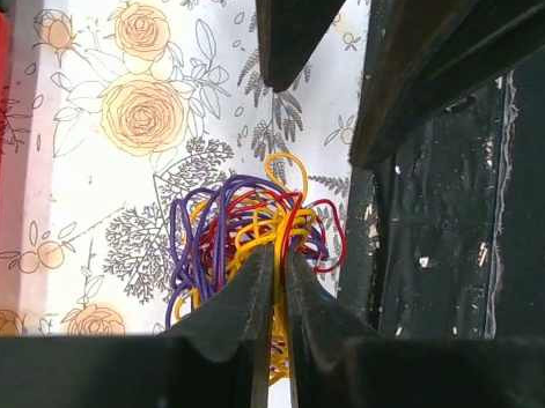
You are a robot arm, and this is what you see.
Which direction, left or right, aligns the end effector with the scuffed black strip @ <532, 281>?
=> right
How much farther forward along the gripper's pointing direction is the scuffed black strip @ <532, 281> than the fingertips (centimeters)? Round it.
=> 5
